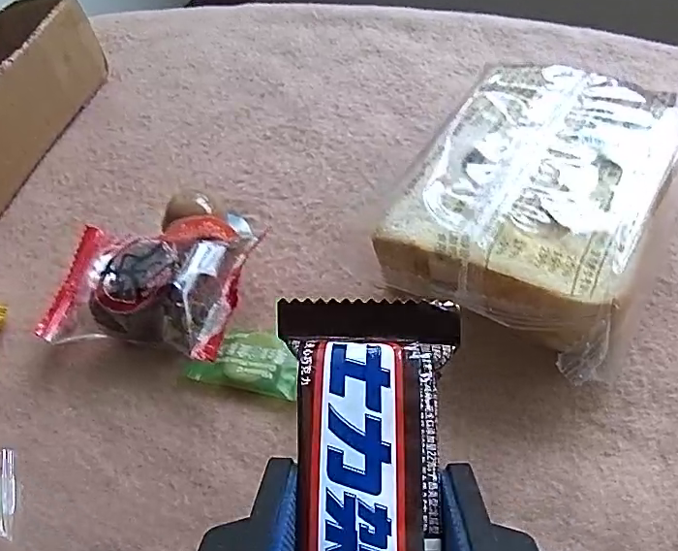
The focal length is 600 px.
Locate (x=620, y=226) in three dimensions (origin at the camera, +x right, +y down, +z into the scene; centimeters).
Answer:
(7.7, -1.5, 15.1)

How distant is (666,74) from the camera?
248 mm

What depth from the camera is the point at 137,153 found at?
28.1 cm

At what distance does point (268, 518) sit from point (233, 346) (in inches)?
4.15

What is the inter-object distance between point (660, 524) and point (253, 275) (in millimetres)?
162

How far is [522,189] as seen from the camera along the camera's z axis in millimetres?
170

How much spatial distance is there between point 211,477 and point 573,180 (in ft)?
0.464

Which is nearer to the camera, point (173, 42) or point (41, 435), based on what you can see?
point (41, 435)

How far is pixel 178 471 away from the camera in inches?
6.88

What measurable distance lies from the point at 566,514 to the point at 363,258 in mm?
112

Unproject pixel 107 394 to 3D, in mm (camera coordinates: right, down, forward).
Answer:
(-83, 41, 198)

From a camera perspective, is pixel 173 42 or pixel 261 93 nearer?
pixel 261 93

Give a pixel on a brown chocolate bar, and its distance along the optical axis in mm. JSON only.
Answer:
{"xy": [369, 433], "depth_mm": 114}

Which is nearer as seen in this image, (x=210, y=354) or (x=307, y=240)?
(x=210, y=354)

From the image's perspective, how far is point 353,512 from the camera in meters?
0.103

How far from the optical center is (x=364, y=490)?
0.348 feet

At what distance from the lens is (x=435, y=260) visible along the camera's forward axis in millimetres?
169

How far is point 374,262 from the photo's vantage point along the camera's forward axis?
0.213m
